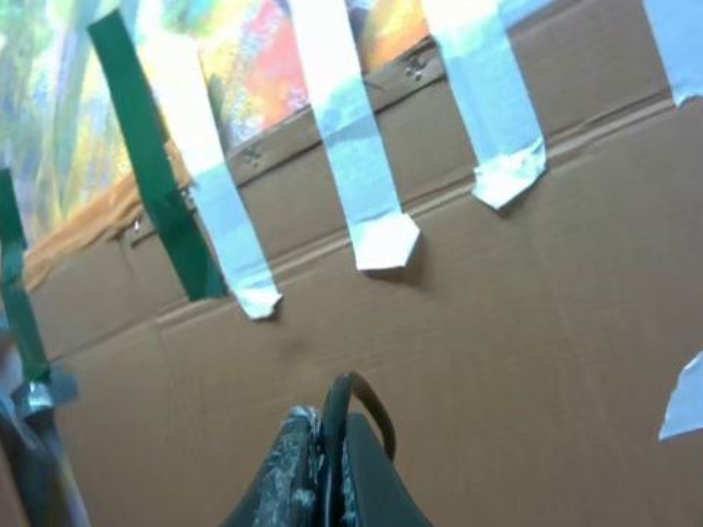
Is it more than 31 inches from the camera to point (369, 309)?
no

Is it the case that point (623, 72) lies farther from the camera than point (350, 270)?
no

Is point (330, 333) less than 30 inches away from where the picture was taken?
yes

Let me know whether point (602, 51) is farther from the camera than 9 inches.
yes

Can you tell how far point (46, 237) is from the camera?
The range from the camera to point (46, 237) is 19.4 inches.

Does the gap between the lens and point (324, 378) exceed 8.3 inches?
yes

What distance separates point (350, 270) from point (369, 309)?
Point (350, 270) and point (369, 309) sit about 1.4 inches from each other.

